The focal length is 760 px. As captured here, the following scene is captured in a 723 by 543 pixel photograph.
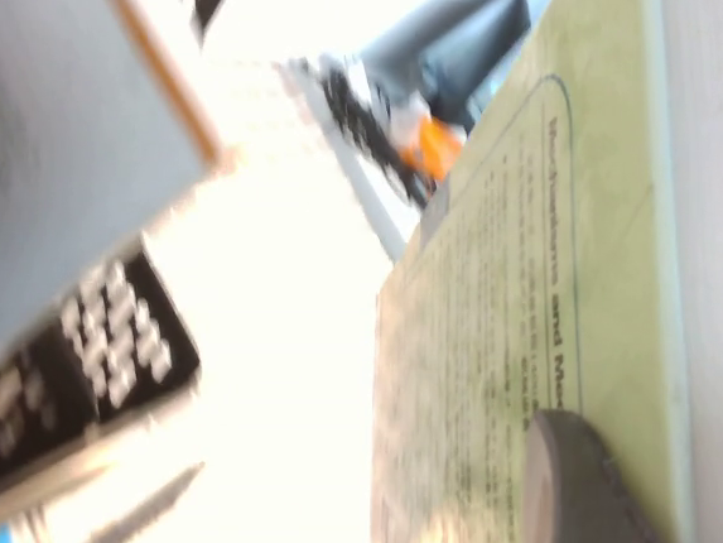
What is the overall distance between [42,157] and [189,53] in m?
0.07

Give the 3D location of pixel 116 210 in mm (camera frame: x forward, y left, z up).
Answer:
(266, 85, 21)

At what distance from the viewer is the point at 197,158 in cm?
25.0

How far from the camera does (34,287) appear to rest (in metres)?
0.29

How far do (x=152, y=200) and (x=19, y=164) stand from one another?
0.06 metres

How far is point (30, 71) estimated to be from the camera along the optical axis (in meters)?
0.27

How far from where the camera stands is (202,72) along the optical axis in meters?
0.26

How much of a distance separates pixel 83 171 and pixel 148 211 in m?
0.03

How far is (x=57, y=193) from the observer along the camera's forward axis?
0.27m

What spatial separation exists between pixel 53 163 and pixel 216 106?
0.07 m

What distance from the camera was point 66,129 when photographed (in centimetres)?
26.7

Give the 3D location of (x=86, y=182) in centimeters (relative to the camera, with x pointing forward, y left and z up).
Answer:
(26.8, 9.6, 3.1)

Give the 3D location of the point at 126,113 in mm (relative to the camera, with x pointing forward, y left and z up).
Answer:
(256, 78, 53)

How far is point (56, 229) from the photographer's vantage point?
27.7 cm

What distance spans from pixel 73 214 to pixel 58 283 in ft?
0.10

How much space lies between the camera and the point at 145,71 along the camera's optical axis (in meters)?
0.25

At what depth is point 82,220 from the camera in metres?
0.27
